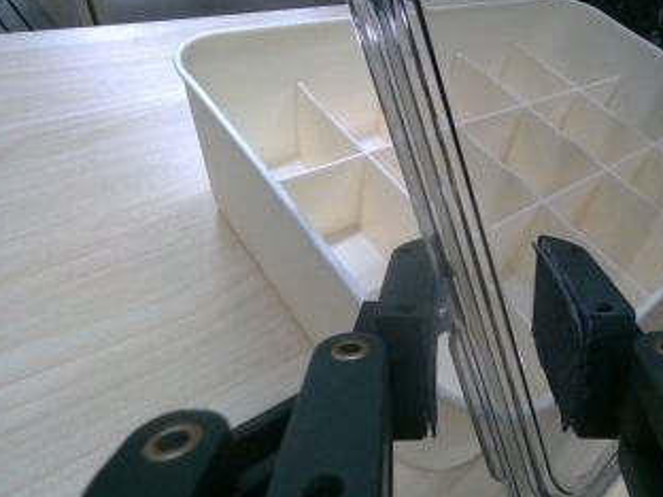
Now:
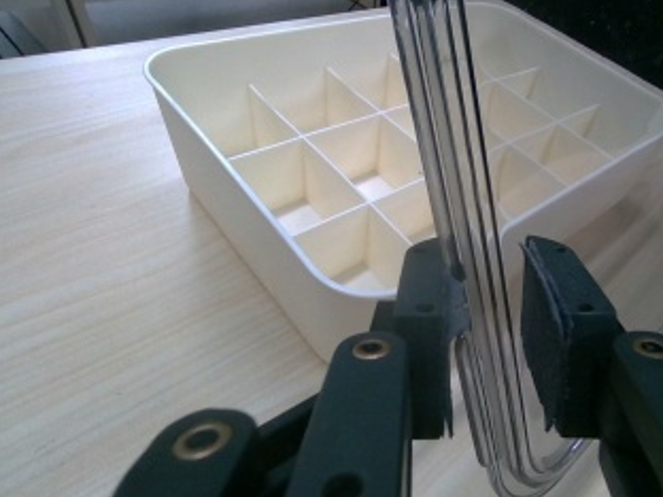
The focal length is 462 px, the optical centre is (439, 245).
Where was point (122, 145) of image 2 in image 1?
[137, 146]
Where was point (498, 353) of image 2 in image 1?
moved
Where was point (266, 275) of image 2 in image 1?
[321, 334]
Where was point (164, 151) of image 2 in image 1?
[188, 156]
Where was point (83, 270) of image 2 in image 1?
[83, 314]
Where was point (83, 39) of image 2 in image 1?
[95, 14]
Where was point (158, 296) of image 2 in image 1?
[178, 352]
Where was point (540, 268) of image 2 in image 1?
on the gripper
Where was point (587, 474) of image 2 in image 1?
out of view
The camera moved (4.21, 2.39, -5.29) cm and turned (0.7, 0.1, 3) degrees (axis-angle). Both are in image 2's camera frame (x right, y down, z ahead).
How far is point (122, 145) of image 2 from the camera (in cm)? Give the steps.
Match in image 1: (137, 146)
Lens distortion: small
With the camera's turn undone = (137, 146) rotated by (-0.7, -0.1, -3) degrees = (132, 168)
Parallax in y = 168 − 145 = 23 px
Pixels from centre = 168 − 245 = -77 px
Depth = (focal length × move down − pixels from centre × move ahead) ÷ parallax = (462 × 2.39 − (-77) × (-5.29)) ÷ 23 = (1104.18 − 407.33) ÷ 23 = 696.85 ÷ 23 = 30.3 cm
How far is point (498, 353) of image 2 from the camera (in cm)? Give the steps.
Match in image 1: it moved, so can't triangulate
Depth by eye ≈ 9.2 cm
